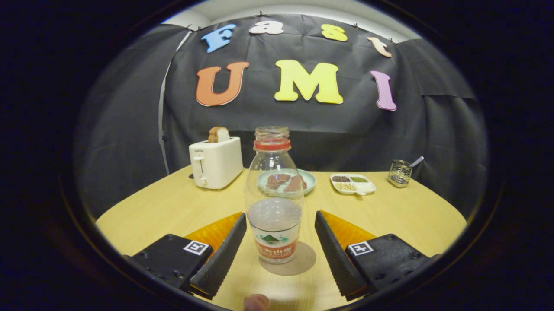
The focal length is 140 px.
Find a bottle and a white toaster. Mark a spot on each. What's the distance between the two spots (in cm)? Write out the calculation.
Bottle: pixel (274, 189), depth ≈ 11.7 cm
White toaster: pixel (216, 157), depth ≈ 38.8 cm
Offset in the image plane ≈ 18.8 cm
Depth offset = 38.8 − 11.7 = 27.1 cm
Straight-line distance = √(offset in the image plane² + depth offset²) = √(18.8² + 27.1²) = 33.0 cm
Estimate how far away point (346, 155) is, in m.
0.667
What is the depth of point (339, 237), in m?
0.091
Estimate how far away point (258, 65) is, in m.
0.576
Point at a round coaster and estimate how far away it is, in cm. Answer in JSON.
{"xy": [303, 260], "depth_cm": 18.1}
